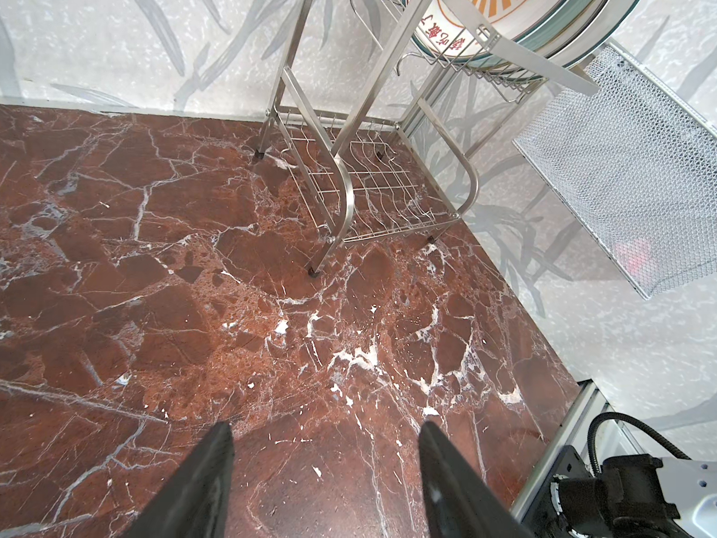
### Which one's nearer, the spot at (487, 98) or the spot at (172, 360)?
the spot at (172, 360)

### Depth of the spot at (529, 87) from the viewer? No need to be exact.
475 mm

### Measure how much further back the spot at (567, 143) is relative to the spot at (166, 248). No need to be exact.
294 mm

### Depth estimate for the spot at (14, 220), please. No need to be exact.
282 mm

